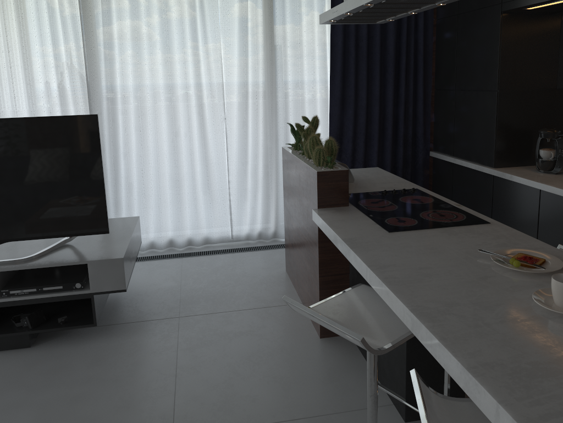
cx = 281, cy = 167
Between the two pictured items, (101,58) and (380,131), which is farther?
(380,131)

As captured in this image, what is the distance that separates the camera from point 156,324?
9.79 feet

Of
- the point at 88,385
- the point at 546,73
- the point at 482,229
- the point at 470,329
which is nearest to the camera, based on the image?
the point at 470,329

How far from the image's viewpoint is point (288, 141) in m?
4.35

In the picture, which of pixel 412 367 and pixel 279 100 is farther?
pixel 279 100

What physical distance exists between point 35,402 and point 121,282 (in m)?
0.69

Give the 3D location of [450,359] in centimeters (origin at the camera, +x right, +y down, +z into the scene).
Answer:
(43, 48, 122)

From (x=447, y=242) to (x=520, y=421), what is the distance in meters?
1.09

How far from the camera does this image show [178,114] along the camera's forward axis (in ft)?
13.6

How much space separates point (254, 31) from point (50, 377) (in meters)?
2.92

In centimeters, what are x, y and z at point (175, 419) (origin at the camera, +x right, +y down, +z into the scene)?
(-47, 110, 213)

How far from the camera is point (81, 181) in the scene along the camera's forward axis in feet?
9.16

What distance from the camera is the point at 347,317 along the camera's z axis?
1683mm

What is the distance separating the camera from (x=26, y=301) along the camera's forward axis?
265cm

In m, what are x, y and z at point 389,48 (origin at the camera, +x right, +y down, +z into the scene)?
(0.95, -1.05, 4.28)

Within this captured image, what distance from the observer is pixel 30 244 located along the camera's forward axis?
298 cm

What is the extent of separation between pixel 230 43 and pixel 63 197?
1968 mm

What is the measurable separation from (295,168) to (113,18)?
80.7 inches

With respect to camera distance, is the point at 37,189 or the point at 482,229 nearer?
the point at 482,229

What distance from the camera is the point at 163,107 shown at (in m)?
4.13

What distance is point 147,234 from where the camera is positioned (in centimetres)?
424

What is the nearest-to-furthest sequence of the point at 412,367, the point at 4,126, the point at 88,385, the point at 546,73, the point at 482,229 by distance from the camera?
the point at 412,367 → the point at 482,229 → the point at 88,385 → the point at 4,126 → the point at 546,73

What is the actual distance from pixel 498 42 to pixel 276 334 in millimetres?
2496
